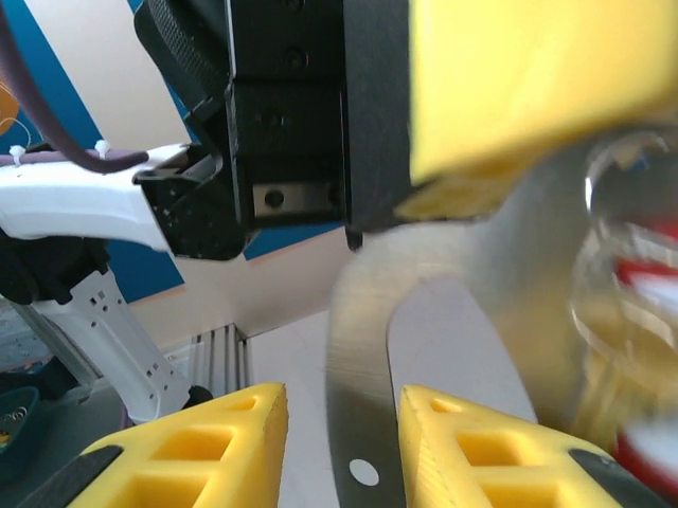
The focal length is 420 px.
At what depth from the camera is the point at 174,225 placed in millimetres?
243

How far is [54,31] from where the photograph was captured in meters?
0.57

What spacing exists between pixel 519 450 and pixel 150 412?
490mm

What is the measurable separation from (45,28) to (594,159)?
72.8 cm

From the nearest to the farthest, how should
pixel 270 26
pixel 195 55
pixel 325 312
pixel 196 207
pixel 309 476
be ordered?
pixel 270 26
pixel 195 55
pixel 196 207
pixel 309 476
pixel 325 312

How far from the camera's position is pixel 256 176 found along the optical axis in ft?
0.40

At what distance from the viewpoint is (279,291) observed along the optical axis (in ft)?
2.76

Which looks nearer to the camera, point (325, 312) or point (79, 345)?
point (79, 345)

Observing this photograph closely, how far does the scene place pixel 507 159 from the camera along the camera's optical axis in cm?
6.8

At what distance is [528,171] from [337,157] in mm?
64

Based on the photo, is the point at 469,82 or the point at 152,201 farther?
the point at 152,201

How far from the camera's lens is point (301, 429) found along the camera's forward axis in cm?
59.7

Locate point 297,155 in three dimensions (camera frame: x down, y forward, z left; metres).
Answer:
(-0.029, 0.121, 0.012)

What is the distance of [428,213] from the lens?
0.09m

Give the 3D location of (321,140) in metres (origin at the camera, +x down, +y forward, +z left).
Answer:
(-0.033, 0.121, 0.004)

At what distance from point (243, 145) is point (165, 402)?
0.45m

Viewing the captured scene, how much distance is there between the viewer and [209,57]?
0.18 meters
